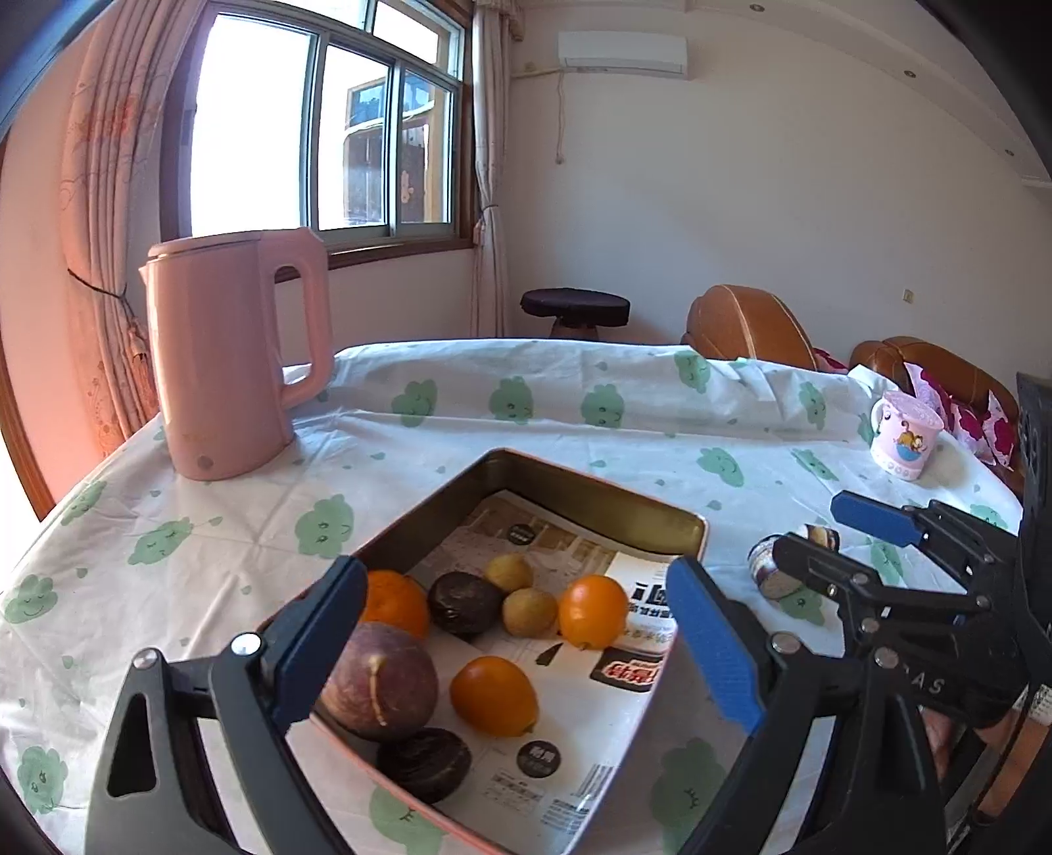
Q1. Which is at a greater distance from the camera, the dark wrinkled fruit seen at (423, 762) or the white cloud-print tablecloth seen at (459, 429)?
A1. the white cloud-print tablecloth

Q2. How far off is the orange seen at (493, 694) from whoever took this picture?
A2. 13.8 centimeters, roughly.

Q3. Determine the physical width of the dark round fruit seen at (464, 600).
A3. That'd be about 3.8 centimeters.

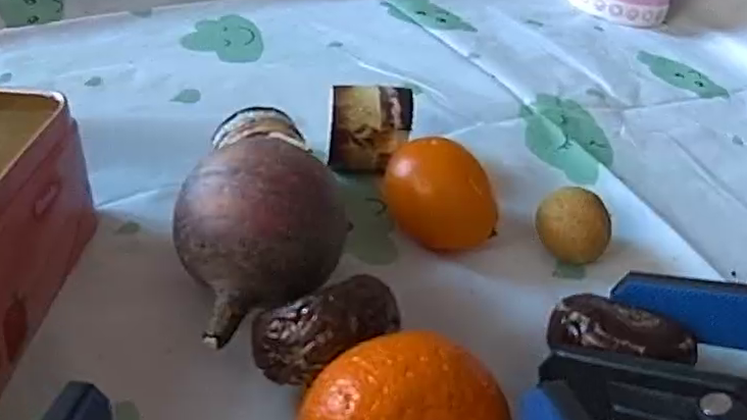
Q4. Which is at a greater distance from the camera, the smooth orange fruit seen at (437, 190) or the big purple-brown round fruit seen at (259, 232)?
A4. the smooth orange fruit

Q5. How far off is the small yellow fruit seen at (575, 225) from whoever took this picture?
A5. 19.3 centimeters, roughly.

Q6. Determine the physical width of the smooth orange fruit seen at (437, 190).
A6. That'd be about 3.5 centimeters.

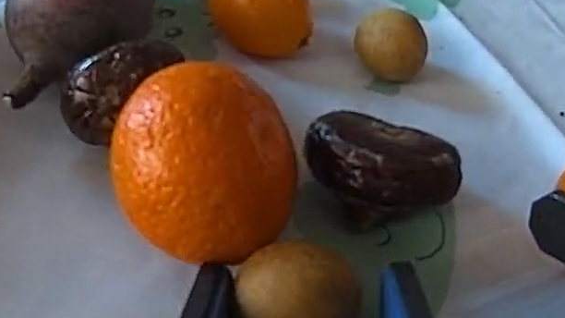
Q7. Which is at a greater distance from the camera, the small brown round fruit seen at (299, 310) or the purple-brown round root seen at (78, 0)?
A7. the purple-brown round root

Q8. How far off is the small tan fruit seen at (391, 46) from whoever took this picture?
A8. 19.0 centimeters, roughly.

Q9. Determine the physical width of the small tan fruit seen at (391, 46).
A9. That'd be about 2.6 centimeters.

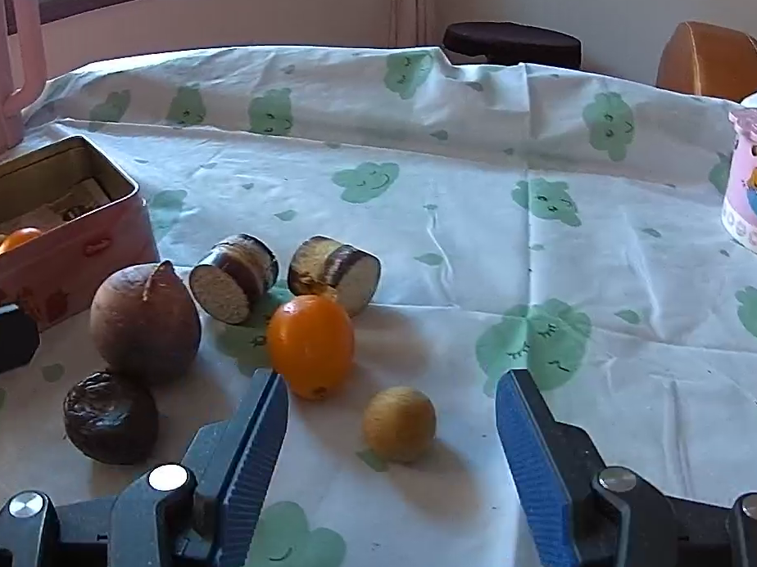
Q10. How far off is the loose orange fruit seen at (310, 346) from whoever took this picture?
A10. 18.0 centimeters, roughly.

